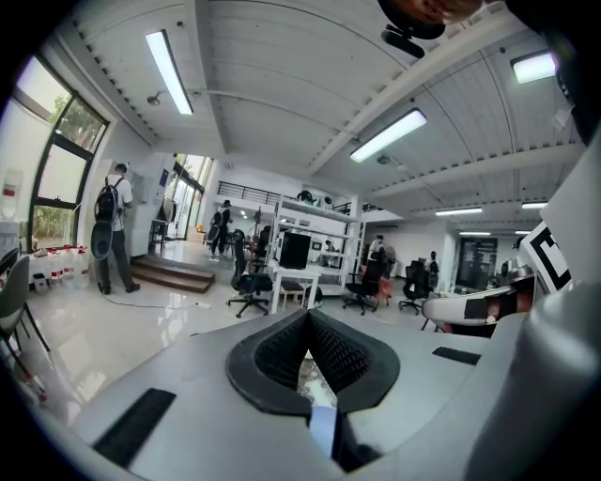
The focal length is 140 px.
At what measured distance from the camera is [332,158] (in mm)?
2477

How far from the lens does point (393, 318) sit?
7.199 feet

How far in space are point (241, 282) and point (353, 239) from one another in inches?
98.04

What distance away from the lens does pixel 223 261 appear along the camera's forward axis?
323.4 cm

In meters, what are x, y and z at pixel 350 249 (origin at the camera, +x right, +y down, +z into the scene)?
(1.121, 0.245, 3.353)

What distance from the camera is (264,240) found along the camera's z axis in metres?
3.462

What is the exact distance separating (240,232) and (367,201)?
3439 millimetres

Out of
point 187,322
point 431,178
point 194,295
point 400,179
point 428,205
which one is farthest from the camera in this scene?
point 428,205

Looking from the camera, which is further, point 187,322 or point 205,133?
point 205,133

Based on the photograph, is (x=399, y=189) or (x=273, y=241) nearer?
(x=273, y=241)

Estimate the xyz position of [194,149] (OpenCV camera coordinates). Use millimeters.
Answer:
(-2261, -1851, 2216)

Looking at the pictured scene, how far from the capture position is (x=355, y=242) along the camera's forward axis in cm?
337.4

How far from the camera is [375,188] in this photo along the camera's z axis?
3.330 metres

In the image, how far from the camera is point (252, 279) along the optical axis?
1.883 meters

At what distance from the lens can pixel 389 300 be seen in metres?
3.160

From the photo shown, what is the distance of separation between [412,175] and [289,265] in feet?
9.460

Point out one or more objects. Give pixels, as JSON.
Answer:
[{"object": "backpack", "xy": [106, 203]}, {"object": "plate", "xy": [323, 427]}]

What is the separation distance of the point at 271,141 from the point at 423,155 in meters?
2.613
